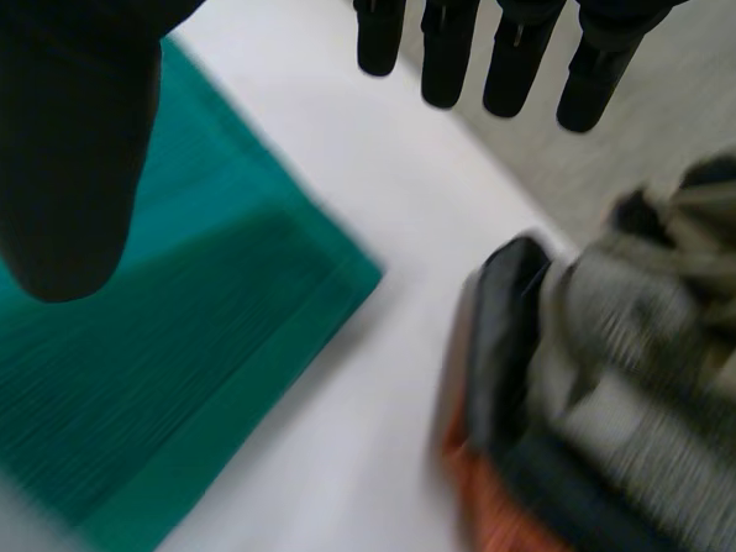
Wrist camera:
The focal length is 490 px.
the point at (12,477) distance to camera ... 14 cm
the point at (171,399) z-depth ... 18 cm
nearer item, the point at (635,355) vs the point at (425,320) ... the point at (635,355)
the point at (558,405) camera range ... 18 cm
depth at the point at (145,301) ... 19 cm
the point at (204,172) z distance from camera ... 25 cm
